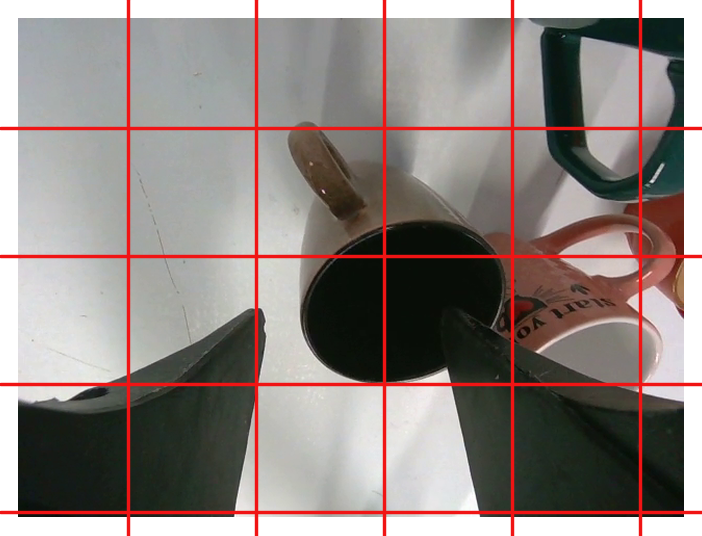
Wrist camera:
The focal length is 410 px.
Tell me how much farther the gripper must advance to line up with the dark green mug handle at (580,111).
45 millimeters
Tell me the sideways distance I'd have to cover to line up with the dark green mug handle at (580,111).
77 millimeters right
